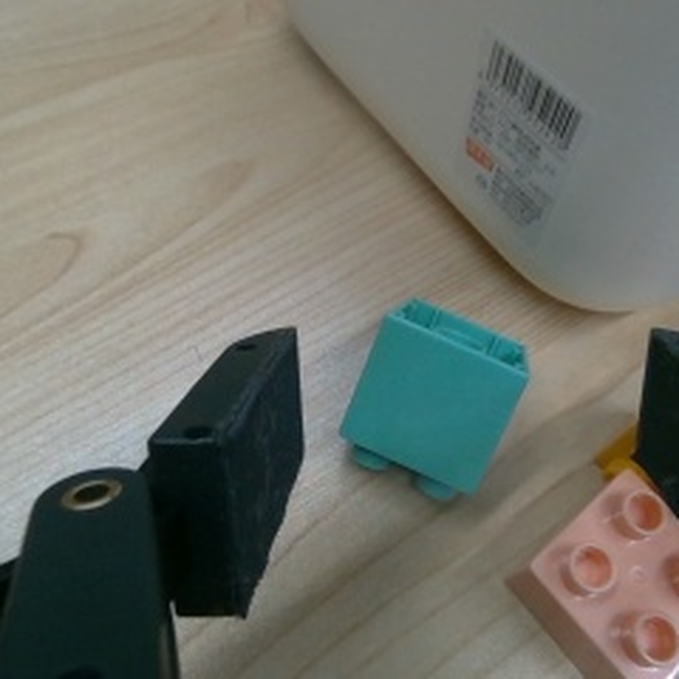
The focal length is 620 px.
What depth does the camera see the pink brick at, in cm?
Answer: about 11.7 centimetres
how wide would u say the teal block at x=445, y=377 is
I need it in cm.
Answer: about 3.0 centimetres
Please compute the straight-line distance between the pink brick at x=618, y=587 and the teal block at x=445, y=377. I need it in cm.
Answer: about 5.2 centimetres
